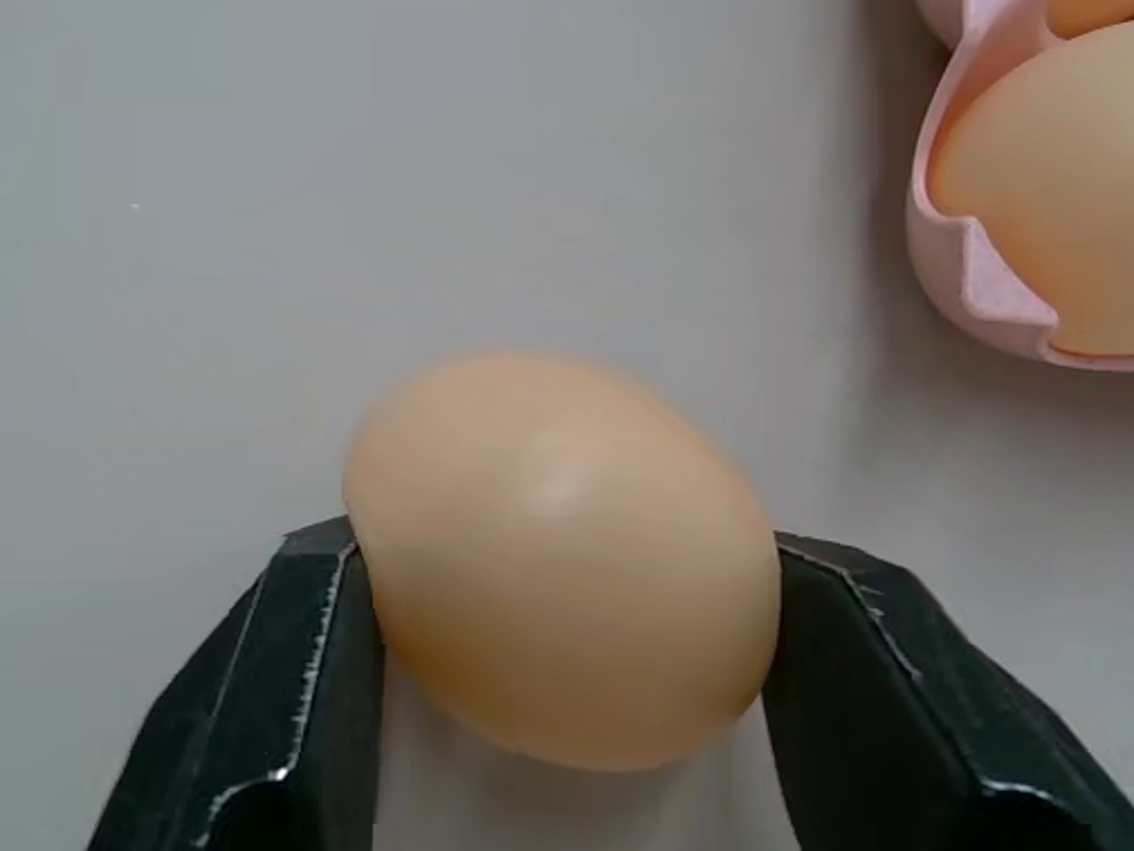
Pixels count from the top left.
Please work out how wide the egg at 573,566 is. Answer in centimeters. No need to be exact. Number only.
4
